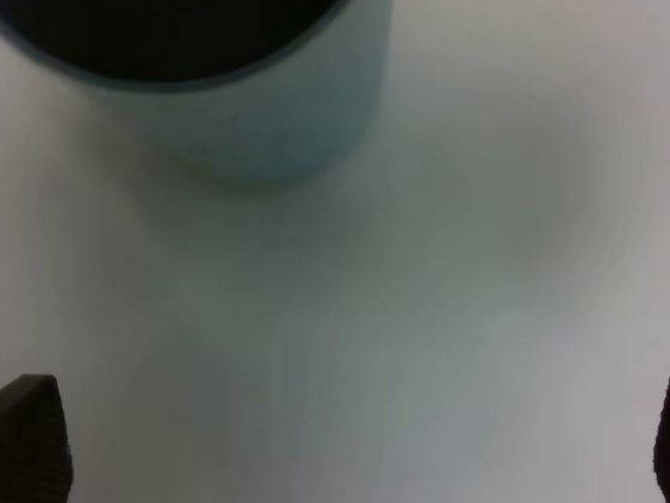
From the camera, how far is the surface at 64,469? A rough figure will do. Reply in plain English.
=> Seen from the camera, the surface at 64,469 lies at a depth of 12 cm.
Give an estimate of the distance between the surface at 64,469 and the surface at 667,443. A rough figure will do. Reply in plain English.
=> A straight line from the surface at 64,469 to the surface at 667,443 would be 10 cm long.
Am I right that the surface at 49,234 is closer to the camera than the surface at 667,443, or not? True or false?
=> false
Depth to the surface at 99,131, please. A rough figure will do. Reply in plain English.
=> The surface at 99,131 lies at roughly 22 cm from the camera.
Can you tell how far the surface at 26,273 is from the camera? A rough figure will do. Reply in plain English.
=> From the viewpoint of this photo, the surface at 26,273 is 21 cm away.
